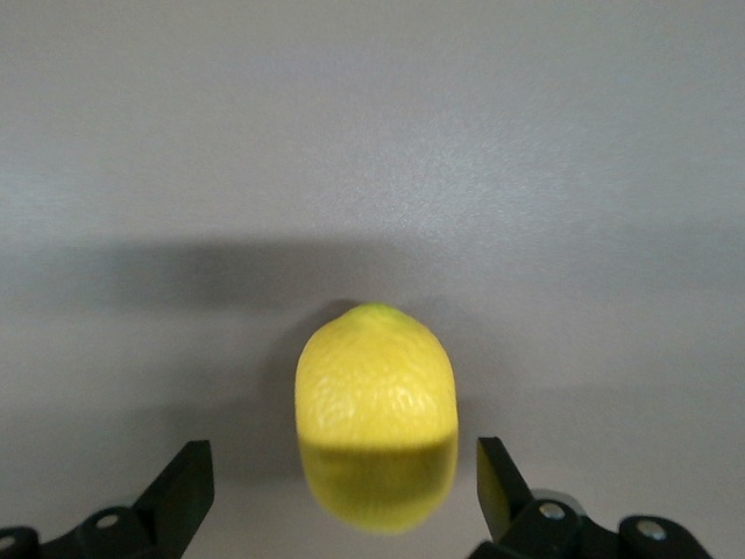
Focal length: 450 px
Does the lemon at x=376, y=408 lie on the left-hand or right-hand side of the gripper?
I'm going with right.
